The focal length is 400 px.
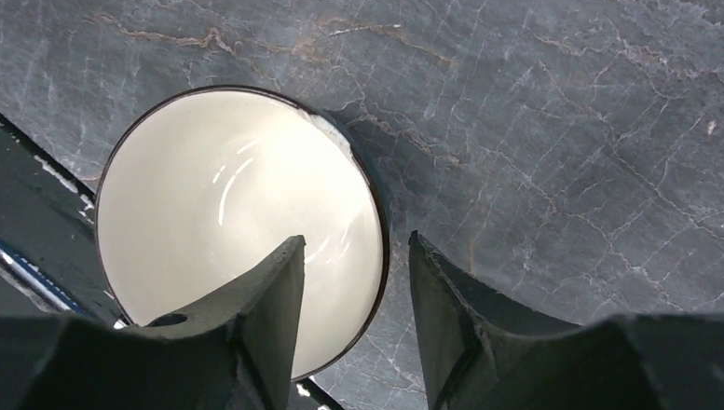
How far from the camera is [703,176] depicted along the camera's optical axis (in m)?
0.18

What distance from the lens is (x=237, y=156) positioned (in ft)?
0.59

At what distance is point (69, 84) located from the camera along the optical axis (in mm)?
207

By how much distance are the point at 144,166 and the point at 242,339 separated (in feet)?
0.35

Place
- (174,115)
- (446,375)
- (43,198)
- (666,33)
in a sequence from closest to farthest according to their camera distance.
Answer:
1. (446,375)
2. (174,115)
3. (666,33)
4. (43,198)

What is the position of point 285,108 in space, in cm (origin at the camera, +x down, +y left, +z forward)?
(-3.4, 2.7, 13.9)

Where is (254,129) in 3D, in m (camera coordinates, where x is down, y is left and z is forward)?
(-0.032, 0.045, 0.169)

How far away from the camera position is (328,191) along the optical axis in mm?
189

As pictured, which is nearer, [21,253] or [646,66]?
[646,66]

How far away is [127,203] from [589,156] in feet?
0.64

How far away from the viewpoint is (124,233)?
0.511ft

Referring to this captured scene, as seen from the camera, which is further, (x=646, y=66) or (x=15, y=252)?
(x=15, y=252)

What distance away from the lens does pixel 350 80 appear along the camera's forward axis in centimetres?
18.7

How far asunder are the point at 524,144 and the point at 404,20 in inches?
3.07

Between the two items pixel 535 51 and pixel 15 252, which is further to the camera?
pixel 15 252

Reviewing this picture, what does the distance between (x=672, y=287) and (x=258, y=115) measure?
0.20 m

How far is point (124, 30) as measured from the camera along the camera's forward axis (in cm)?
19.7

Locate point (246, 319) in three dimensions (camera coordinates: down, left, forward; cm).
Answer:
(2.1, 2.2, 7.5)

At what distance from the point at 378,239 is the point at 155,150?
8.9cm

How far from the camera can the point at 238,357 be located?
0.07 meters

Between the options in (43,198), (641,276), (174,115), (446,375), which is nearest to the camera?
(446,375)

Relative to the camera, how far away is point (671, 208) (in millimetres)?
180

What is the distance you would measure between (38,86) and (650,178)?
307 millimetres
